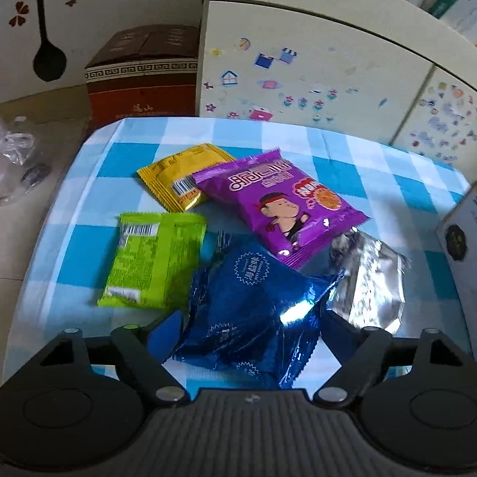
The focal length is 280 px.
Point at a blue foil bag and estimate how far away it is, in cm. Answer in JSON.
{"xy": [252, 315], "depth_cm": 13.4}
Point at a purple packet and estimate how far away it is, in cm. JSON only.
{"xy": [294, 215], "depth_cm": 19.0}
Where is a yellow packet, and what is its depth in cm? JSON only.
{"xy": [168, 177], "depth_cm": 22.0}
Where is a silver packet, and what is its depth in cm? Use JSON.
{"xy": [368, 297], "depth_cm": 17.1}
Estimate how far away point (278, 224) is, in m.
0.183
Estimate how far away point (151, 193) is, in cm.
22.5
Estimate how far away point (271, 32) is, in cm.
20.7
